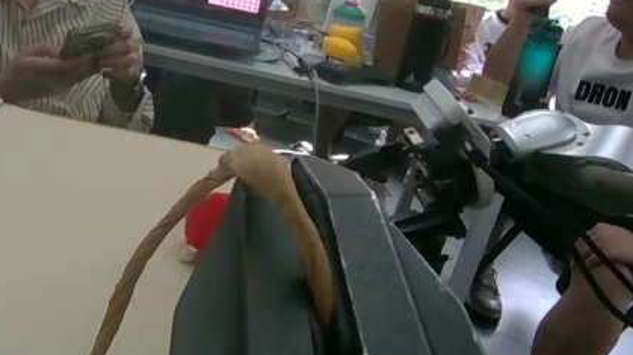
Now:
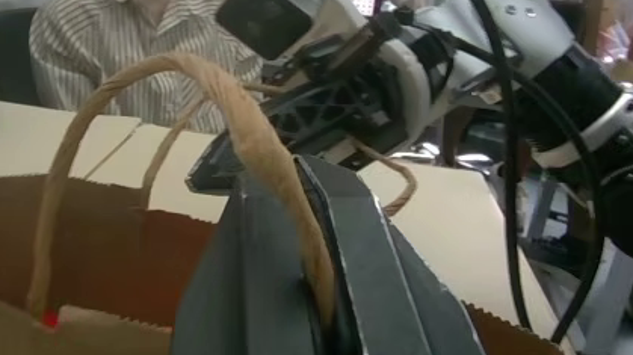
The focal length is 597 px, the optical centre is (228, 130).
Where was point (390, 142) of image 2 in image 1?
moved
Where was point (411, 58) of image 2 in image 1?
moved
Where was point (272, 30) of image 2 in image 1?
moved
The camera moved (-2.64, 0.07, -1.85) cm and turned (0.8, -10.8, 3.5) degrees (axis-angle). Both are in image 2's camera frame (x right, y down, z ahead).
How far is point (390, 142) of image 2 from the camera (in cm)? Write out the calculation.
Same point in image 1: it moved, so can't triangulate
Estimated depth ≈ 30.1 cm
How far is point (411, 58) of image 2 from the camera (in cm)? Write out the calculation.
Same point in image 1: it moved, so can't triangulate
Estimated depth ≈ 28.7 cm
